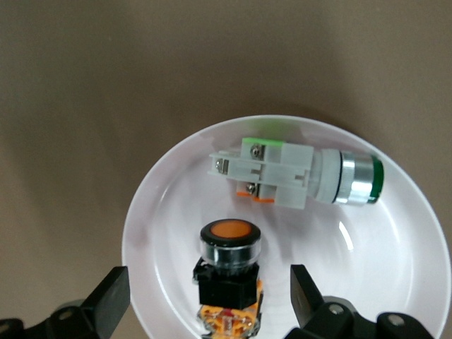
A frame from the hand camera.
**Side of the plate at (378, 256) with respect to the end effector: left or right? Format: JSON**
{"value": "right"}

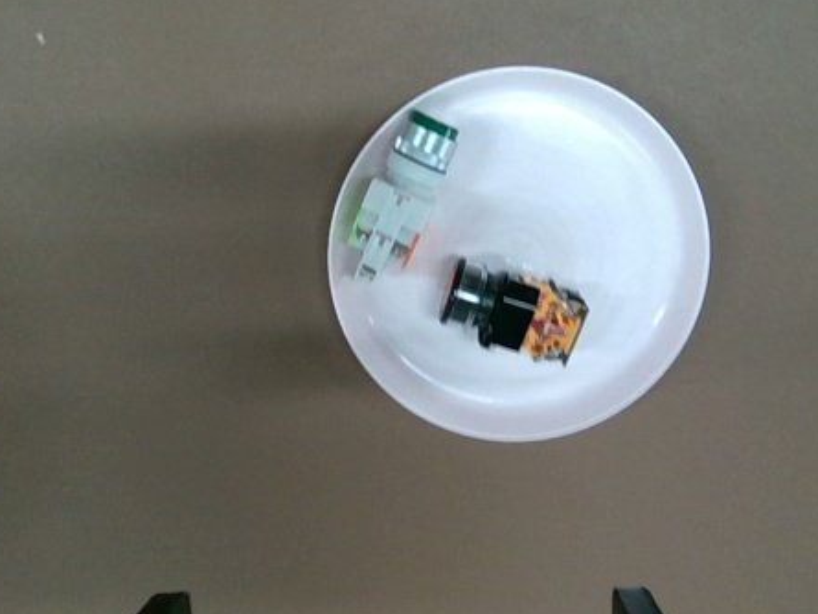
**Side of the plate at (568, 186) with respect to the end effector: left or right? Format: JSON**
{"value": "right"}

